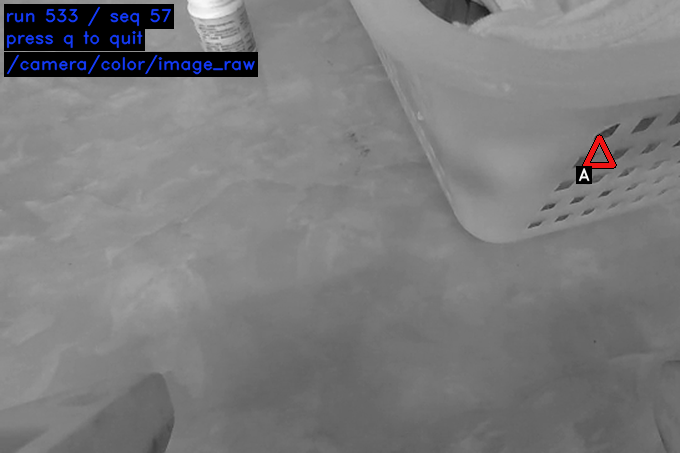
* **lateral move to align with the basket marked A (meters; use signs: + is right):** +0.051
